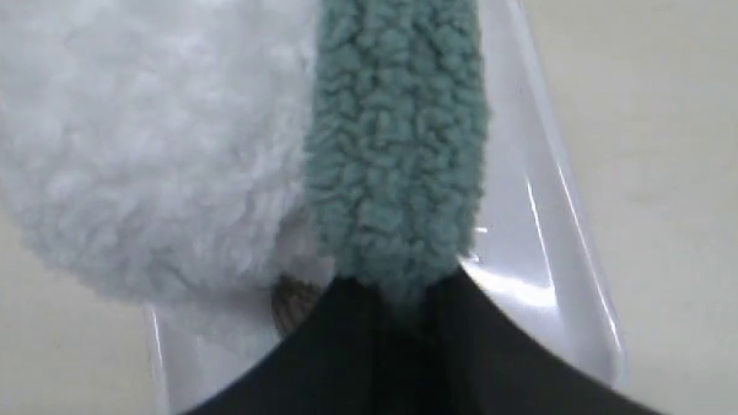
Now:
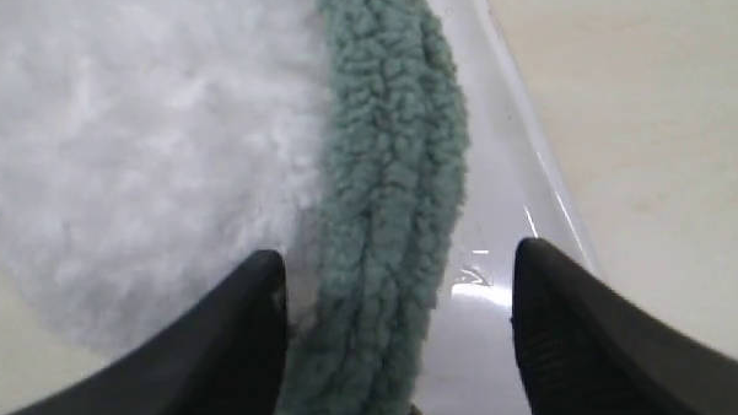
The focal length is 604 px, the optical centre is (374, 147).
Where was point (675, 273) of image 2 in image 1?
[671, 270]
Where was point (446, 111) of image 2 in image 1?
moved
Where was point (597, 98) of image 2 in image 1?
[613, 84]
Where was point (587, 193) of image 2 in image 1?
[592, 180]
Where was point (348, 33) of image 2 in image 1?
moved
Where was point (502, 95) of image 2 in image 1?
[517, 69]
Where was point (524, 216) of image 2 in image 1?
[526, 197]
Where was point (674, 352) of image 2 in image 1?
on the gripper
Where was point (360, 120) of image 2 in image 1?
moved
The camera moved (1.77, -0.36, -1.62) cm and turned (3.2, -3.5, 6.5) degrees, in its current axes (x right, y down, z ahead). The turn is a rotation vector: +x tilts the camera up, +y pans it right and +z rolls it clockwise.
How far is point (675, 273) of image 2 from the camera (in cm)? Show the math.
In image 1: (671, 270)
Lens distortion: small
With the camera's turn undone = (671, 270) rotated by (-3.2, 3.5, -6.5) degrees = (737, 272)
Parallax in x = 737 - 675 = 62 px
Pixels from centre = 737 - 374 = 363 px
Depth = (focal length * move right - pixels from centre * move ahead) / parallax = (604 * 1.77 - 363 * (-1.62)) / 62 = (1069.08 - (-588.06)) / 62 = 1657.14 / 62 = 26.7 cm
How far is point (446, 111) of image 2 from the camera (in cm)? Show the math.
In image 1: it moved, so can't triangulate
Depth by eye ~ 12.5 cm
